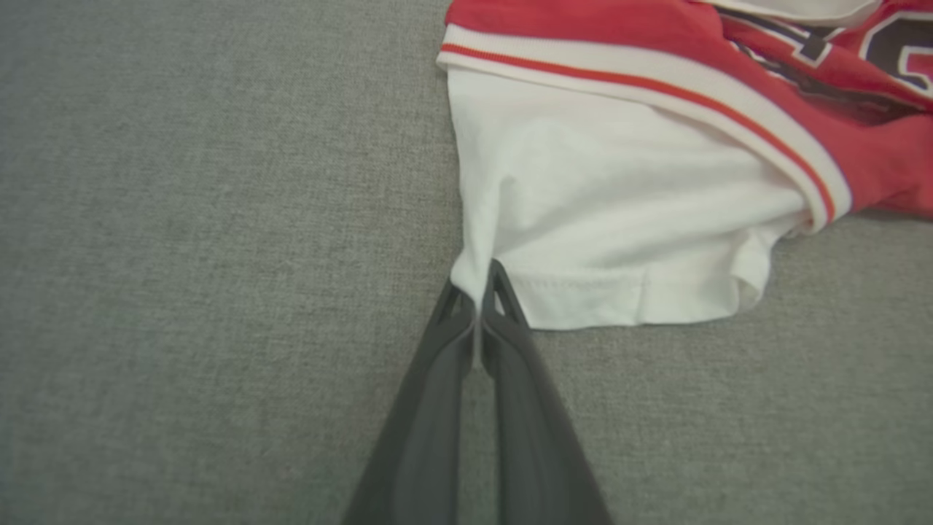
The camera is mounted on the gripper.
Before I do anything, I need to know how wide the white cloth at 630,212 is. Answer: Best guess: 9.5 cm.
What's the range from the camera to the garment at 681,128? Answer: The camera is 11.2 cm from the garment at 681,128.
